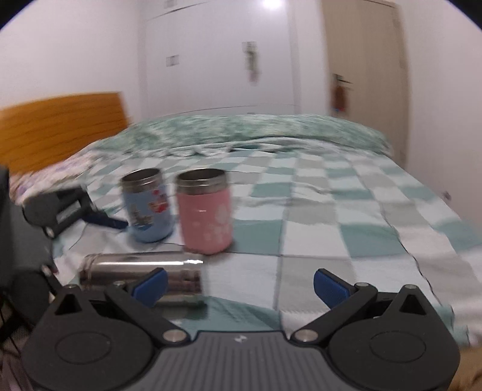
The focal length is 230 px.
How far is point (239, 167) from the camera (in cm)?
76.5
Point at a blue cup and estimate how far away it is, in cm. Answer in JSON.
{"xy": [144, 196], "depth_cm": 32.9}
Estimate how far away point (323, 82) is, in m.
1.802
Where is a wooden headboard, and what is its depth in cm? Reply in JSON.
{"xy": [96, 114], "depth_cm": 153.4}
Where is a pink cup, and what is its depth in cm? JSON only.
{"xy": [203, 196], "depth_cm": 28.6}
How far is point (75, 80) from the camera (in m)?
1.238
